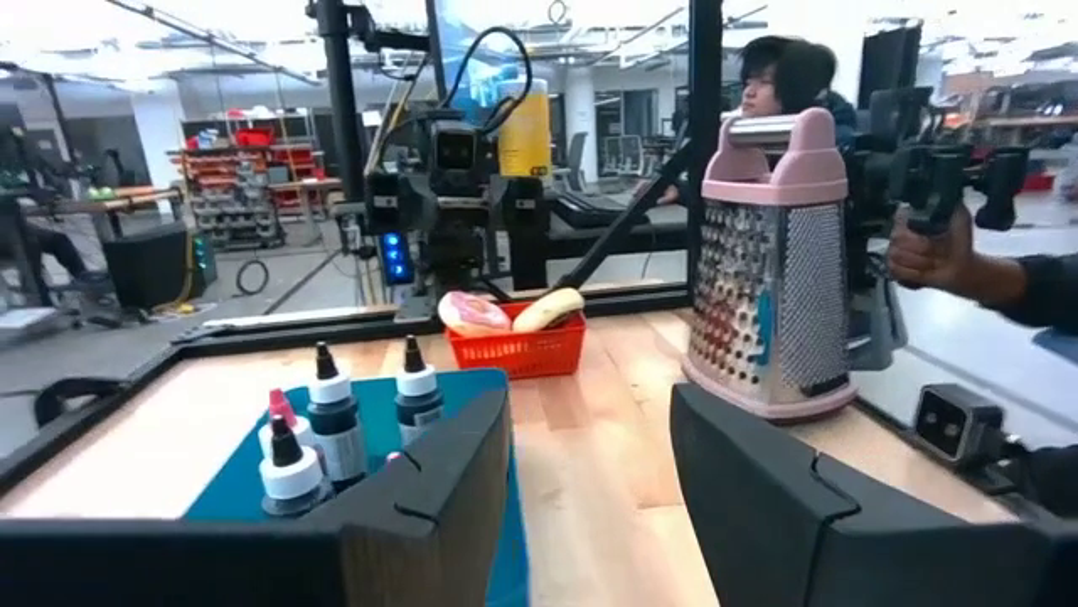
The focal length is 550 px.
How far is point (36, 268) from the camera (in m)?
3.571
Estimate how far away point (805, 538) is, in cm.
6.3
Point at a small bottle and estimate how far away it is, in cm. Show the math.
Location: (416, 378)
Opposite edges: (398, 391), (440, 391)
Span in the image = 440 − 398 = 42 px
Physical span ≈ 2.9 cm
Distance from the camera = focal length × physical span ÷ span in the image = 550 × 2.9 ÷ 42 = 38.0 cm
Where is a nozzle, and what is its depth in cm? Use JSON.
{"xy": [324, 359], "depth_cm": 37.9}
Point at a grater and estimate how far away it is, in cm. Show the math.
Location: (765, 359)
Opposite edges: (698, 267), (844, 262)
Span in the image = √((844 − 698)² + (267 − 262)²) = 146 px
Physical span ≈ 12.2 cm
Distance from the camera = focal length × physical span ÷ span in the image = 550 × 12.2 ÷ 146 = 46.0 cm
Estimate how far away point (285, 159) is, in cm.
483.5
